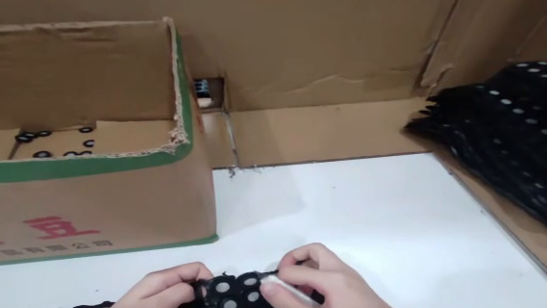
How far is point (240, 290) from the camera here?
21.7 centimetres

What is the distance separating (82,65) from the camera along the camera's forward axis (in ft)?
1.397

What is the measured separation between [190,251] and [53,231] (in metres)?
0.123

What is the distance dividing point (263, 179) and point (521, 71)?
33.3 centimetres

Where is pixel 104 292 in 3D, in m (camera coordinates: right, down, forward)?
(-0.162, 0.171, 0.246)

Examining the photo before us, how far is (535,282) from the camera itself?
0.257m

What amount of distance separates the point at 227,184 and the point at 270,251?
0.141m

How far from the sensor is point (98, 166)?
189mm

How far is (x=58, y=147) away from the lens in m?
0.441

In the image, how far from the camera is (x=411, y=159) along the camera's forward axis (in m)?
0.439

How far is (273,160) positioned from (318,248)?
8.98 inches

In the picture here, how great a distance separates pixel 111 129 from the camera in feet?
1.527

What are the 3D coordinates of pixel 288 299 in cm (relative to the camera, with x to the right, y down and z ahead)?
(1.1, 13.1, 18.4)

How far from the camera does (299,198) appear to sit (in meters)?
0.370

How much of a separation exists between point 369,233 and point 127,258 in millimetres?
262

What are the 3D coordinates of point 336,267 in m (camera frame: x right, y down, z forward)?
(0.048, 0.110, 0.207)

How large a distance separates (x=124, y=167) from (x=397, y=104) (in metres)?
0.492

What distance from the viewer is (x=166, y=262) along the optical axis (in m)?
0.279
